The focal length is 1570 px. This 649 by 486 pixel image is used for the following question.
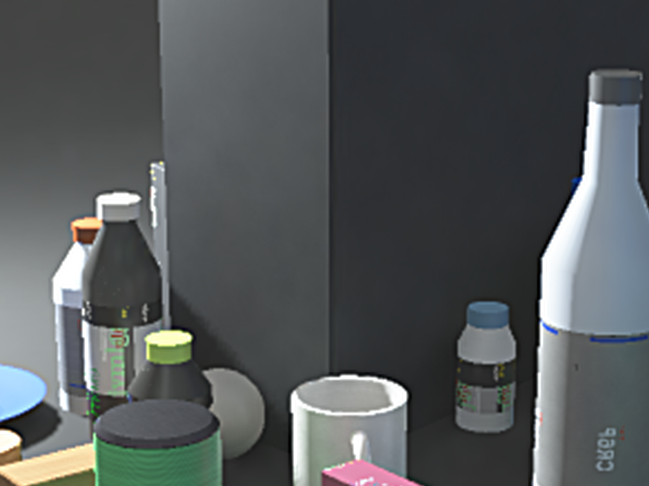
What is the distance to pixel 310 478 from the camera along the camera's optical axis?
1024 mm

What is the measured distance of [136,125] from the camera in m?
2.488

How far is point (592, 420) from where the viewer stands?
0.952 meters

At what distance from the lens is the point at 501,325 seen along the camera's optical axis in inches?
46.58

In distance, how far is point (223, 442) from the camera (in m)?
1.109

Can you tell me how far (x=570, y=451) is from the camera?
96.2cm

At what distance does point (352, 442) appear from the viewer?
997 mm

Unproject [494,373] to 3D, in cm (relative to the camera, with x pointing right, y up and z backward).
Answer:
(12.9, -9.9, -118.2)

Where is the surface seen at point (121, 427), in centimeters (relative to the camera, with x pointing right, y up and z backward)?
(-11.7, -10.6, -90.1)

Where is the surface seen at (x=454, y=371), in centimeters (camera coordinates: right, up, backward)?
(10.2, -10.1, -122.4)

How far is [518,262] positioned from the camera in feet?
4.160

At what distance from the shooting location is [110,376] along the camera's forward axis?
115.4 cm
